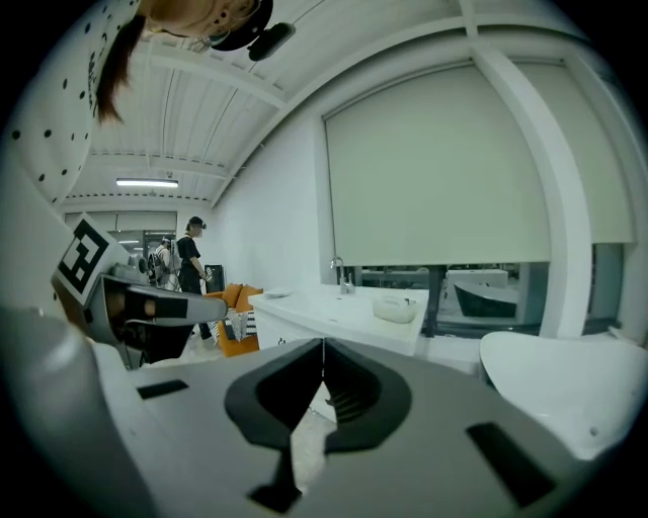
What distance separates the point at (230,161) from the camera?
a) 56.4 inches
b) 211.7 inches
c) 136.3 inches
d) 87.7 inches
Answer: d)
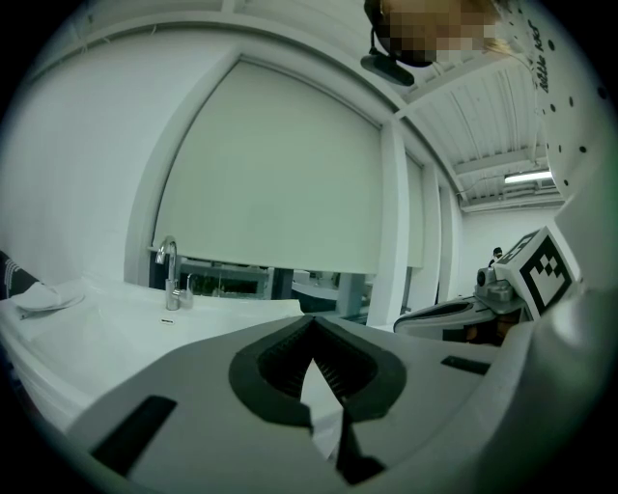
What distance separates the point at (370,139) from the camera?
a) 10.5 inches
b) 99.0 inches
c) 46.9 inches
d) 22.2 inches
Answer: c)
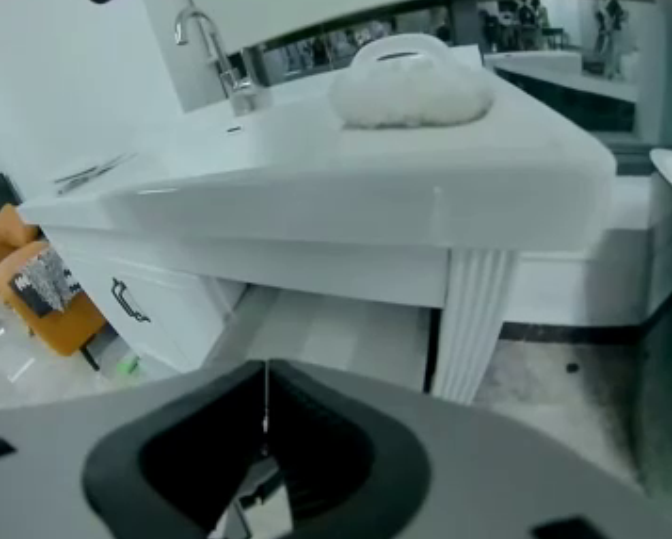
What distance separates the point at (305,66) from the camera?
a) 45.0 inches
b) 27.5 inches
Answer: a)
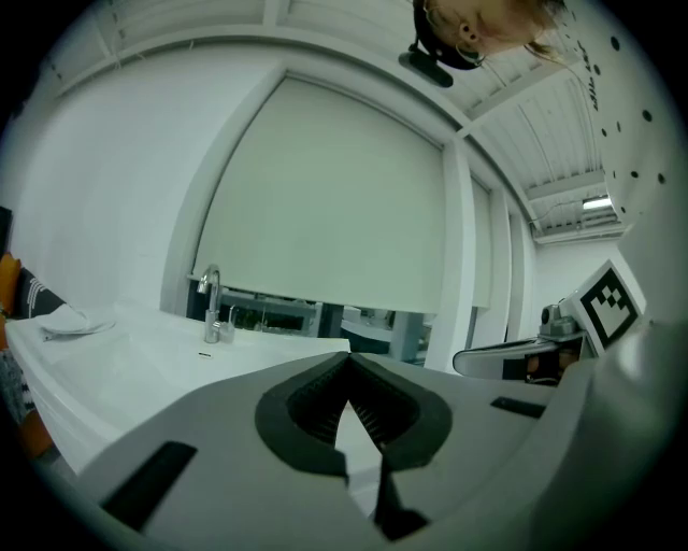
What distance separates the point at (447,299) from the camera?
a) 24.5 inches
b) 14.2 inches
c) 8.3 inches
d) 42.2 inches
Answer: d)
